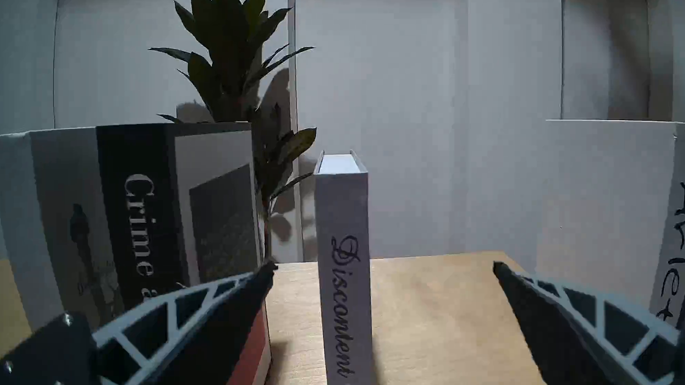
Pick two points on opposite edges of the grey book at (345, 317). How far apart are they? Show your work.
True size ≈ 2.9 cm
Edge pixels: (322, 318), (371, 316)
Size in pixels = √((371 - 322)² + (318 - 316)²) = 49 px
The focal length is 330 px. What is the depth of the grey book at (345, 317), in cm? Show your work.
Depth = focal length · true size / size in pixels = 330 · 2.9 / 49 = 19.5 cm
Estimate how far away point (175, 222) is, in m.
0.165
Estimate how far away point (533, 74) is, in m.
1.556
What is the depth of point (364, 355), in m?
0.204
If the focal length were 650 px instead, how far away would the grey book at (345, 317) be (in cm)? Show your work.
Depth = focal length · true size / size in pixels = 650 · 2.9 / 49 = 38.5 cm
